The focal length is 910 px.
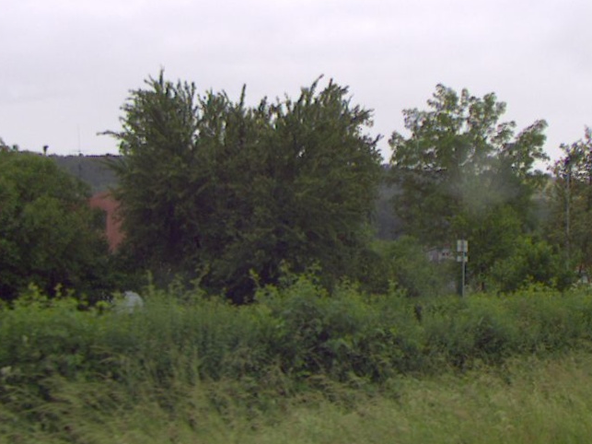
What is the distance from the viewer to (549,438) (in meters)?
6.69

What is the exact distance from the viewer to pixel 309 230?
2418cm

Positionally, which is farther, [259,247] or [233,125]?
[233,125]

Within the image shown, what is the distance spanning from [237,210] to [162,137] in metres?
2.96

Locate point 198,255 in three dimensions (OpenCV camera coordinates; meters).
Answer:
(-2.76, 0.91, 25.52)

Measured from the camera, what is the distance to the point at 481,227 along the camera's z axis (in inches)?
2088

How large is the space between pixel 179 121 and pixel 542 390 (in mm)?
17918

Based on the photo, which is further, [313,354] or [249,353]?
[313,354]

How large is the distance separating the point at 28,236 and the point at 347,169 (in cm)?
905

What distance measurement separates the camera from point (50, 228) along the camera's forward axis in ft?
77.0

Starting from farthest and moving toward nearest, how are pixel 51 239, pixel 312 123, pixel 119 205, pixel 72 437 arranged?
pixel 312 123 → pixel 119 205 → pixel 51 239 → pixel 72 437

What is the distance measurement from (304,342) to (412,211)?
72121 mm

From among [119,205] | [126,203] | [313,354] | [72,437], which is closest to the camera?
[72,437]

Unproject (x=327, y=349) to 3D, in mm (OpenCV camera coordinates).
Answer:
(279, 1138, 8448)

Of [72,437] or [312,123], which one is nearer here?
[72,437]

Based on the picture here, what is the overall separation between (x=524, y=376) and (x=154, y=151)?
1913 centimetres

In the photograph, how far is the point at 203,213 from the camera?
85.4 feet

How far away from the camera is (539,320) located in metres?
11.1

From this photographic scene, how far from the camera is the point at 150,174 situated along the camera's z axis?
25.1 m

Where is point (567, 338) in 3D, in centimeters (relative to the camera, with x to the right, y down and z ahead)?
(325, 137, 1122)

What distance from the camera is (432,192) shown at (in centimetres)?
6394

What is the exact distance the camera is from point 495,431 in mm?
7047

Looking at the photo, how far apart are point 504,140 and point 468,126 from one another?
2.71m
